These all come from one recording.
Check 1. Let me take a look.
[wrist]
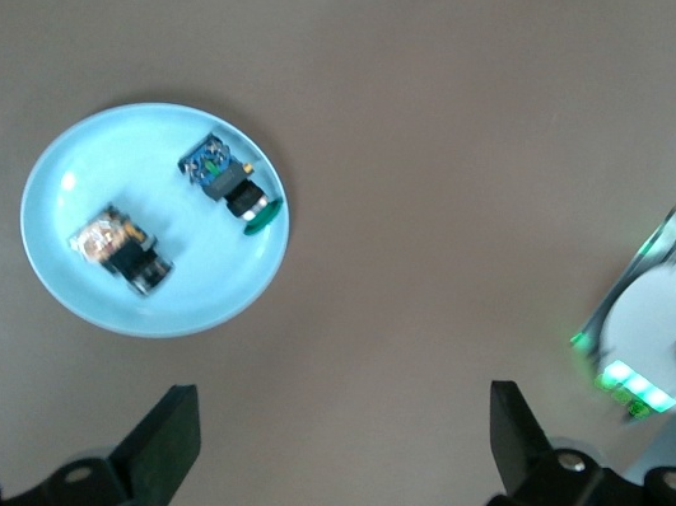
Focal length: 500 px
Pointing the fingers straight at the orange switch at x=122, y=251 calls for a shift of 18 centimetres left and 1 centimetre up.
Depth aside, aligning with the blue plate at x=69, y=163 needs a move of 21 centimetres left and 8 centimetres up.
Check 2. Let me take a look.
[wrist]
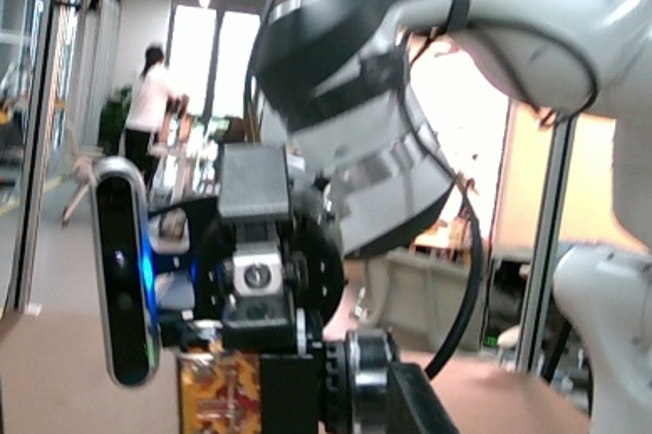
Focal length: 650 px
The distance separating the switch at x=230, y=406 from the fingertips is 8 centimetres.
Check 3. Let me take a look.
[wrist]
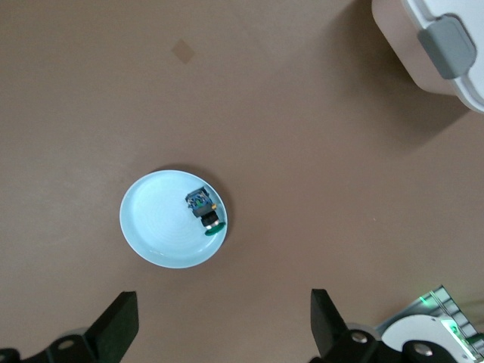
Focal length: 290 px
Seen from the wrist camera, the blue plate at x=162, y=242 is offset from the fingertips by 14 centimetres left.
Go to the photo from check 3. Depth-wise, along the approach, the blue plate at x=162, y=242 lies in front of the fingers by 36 centimetres.
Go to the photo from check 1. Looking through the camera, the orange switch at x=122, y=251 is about 36 centimetres away.
